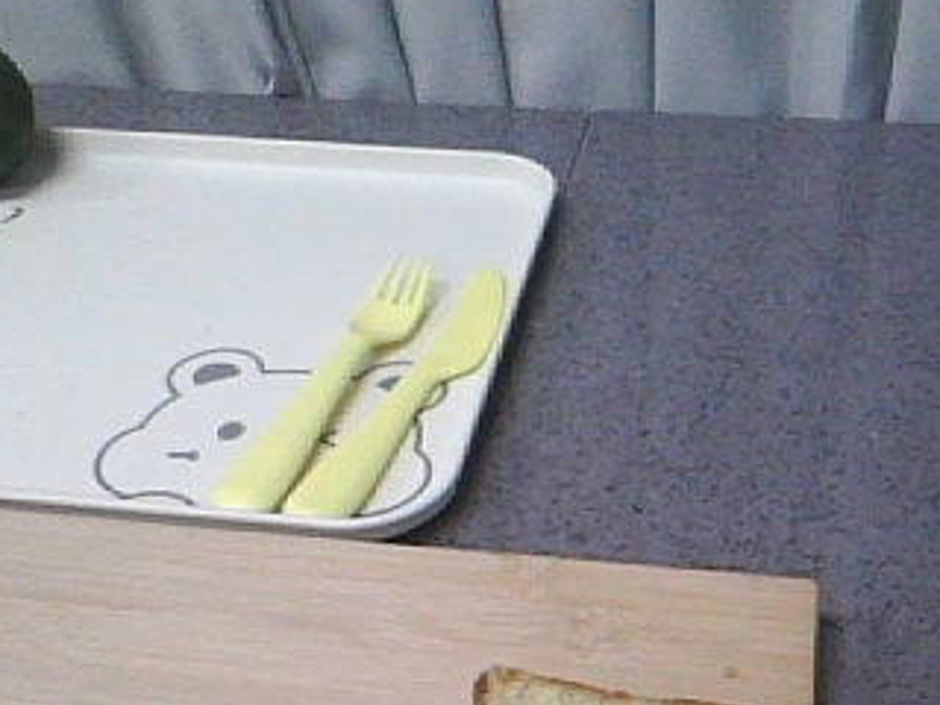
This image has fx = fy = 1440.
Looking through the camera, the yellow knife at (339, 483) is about 477 mm away.
